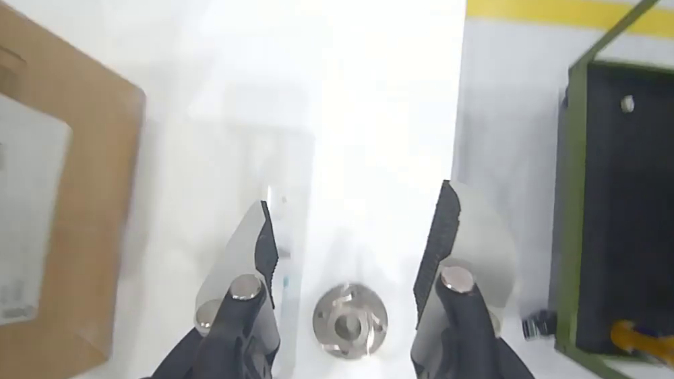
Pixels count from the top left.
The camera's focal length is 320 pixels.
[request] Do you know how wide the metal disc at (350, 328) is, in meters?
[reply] 0.057 m
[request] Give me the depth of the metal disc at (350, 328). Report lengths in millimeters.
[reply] 243 mm
